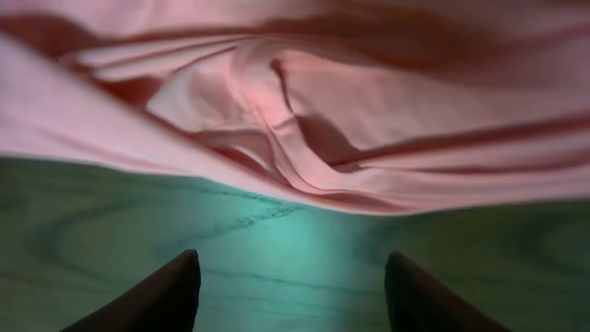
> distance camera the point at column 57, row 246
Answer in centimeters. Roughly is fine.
22 centimeters
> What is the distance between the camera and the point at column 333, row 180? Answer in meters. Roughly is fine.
0.16 meters
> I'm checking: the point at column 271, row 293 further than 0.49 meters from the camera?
no
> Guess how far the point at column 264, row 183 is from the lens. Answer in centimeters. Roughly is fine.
17 centimeters
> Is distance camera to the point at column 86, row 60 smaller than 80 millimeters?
no
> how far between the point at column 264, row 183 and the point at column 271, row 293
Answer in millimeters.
98 millimeters
